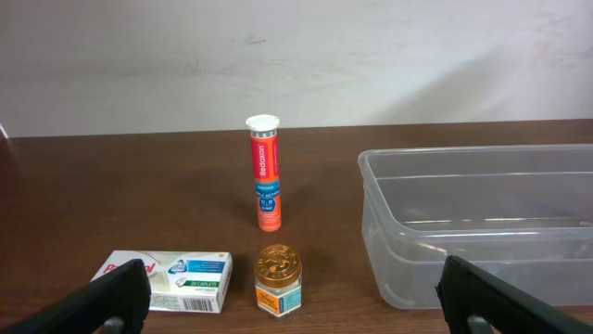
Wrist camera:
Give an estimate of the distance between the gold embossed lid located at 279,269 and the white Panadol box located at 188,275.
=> 3.4 inches
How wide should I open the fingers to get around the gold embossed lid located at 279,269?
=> 1.5 inches
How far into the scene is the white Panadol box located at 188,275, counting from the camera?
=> 10.5 inches
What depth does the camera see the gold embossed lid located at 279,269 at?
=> 9.7 inches
